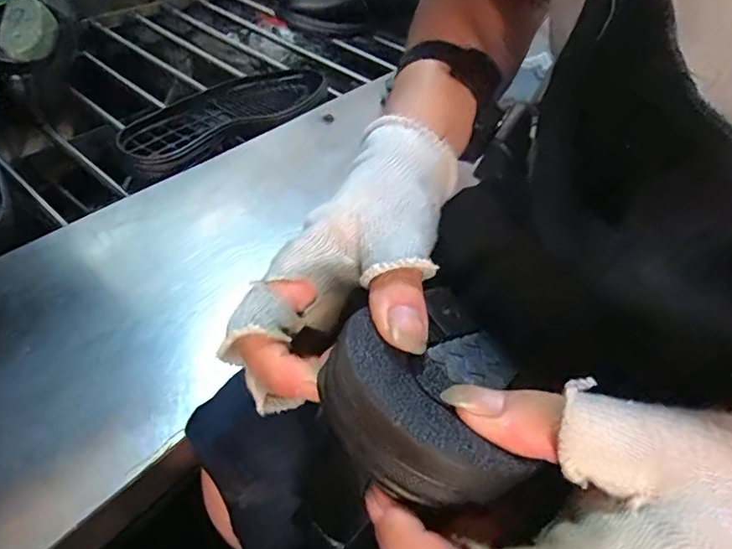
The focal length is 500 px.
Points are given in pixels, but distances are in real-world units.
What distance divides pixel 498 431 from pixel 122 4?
0.941 metres

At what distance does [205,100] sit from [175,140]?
0.304 feet

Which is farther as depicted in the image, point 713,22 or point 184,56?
point 184,56

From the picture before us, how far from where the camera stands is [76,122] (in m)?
0.779

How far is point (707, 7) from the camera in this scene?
8.14 inches

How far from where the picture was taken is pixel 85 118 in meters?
0.787

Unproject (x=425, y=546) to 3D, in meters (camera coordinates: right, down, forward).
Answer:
(0.018, 0.086, 0.159)

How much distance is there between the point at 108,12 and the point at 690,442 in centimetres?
95.1

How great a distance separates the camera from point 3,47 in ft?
1.589

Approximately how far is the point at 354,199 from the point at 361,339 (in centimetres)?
8.2

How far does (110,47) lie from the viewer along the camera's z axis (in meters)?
0.847

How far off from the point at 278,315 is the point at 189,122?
426 millimetres

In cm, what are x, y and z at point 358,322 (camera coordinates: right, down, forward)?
(-0.4, 1.9, 20.1)

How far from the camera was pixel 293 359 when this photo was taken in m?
0.207

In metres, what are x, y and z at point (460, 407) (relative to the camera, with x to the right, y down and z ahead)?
(0.034, 0.049, 0.185)

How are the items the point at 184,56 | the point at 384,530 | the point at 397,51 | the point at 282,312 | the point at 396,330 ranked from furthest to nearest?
1. the point at 184,56
2. the point at 397,51
3. the point at 282,312
4. the point at 396,330
5. the point at 384,530

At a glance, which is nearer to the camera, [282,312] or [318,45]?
[282,312]

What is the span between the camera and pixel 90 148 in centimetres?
84.0

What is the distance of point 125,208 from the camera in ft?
1.348

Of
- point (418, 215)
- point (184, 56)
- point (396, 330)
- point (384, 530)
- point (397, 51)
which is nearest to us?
point (384, 530)

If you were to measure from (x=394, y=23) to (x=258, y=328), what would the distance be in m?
0.778

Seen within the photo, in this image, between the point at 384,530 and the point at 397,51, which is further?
the point at 397,51

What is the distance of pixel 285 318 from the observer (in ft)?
0.722
